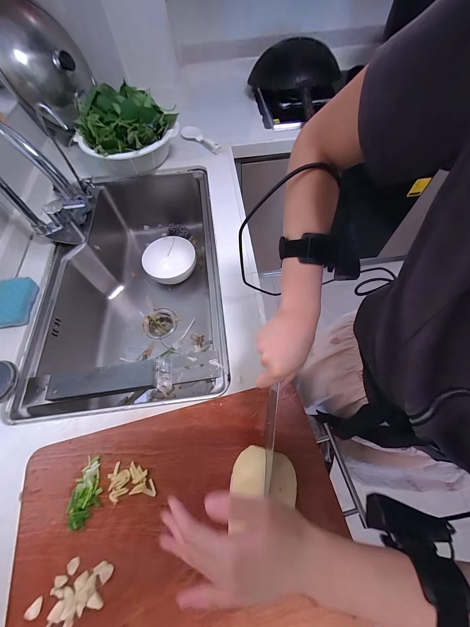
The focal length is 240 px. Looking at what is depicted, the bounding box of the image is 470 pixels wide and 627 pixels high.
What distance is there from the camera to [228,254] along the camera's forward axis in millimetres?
589

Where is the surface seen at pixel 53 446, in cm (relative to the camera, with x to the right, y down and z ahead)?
(-29.1, 21.4, 38.3)

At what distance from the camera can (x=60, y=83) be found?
2.377 ft

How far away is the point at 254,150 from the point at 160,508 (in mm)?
1015

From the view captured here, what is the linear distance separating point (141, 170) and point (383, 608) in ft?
3.23

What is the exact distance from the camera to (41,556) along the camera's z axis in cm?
32.1

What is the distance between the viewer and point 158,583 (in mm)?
303

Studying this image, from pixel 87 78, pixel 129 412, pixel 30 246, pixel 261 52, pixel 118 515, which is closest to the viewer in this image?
pixel 118 515

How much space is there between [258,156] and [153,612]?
111.9cm

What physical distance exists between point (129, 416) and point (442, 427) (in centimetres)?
42.8

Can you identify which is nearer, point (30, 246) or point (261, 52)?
point (30, 246)

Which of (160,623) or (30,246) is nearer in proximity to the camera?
(160,623)

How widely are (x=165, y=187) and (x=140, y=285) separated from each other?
36.1 cm

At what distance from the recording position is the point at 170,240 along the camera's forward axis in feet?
2.74

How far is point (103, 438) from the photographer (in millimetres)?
385

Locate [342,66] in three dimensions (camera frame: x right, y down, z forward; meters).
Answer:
(0.496, -1.138, 1.097)

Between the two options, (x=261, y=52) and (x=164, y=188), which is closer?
(x=164, y=188)

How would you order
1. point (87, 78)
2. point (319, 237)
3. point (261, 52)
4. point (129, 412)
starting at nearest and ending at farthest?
point (319, 237) → point (129, 412) → point (87, 78) → point (261, 52)

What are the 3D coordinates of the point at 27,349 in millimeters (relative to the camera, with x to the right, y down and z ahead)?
(-442, 77, 508)

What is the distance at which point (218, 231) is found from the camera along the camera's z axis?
2.112 ft

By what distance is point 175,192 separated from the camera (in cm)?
88.2

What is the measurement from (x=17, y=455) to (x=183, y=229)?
2.594 ft

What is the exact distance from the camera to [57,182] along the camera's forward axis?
0.40 m
